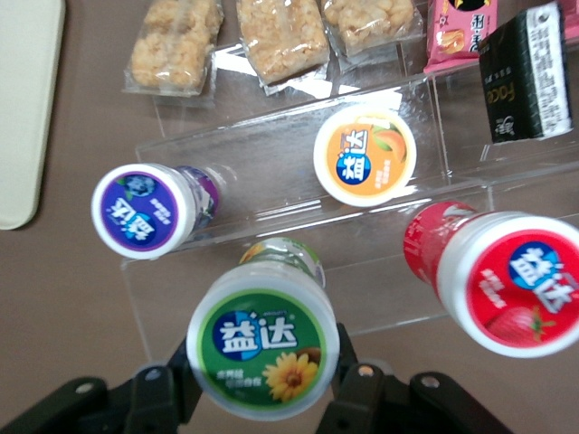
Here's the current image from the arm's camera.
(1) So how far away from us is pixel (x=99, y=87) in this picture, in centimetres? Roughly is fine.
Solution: 35 centimetres.
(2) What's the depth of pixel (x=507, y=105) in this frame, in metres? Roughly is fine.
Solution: 0.22 metres.
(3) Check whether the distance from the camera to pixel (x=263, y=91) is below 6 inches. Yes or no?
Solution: No.
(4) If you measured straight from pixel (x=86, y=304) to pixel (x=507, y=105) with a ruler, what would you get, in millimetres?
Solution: 436 millimetres.
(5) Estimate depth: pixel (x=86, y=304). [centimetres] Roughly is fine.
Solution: 38 centimetres.
